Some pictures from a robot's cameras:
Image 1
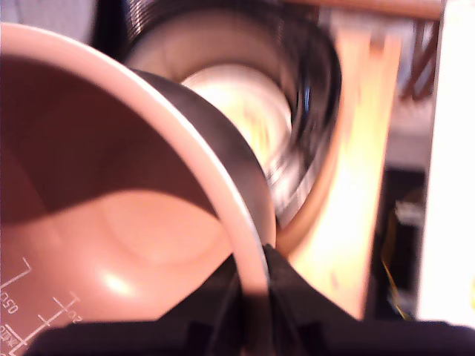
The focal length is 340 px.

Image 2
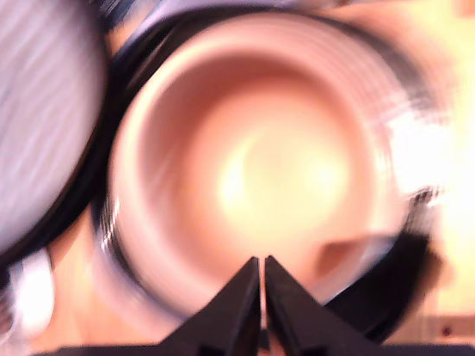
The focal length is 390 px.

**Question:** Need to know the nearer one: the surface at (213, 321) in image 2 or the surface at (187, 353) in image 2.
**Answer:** surface at (187, 353) in image 2

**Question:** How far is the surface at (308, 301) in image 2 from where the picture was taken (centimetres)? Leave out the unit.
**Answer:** 9.7

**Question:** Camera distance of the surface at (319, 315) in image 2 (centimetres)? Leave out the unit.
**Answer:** 8.9

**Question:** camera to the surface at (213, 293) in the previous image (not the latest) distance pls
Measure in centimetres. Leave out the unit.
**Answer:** 9.3

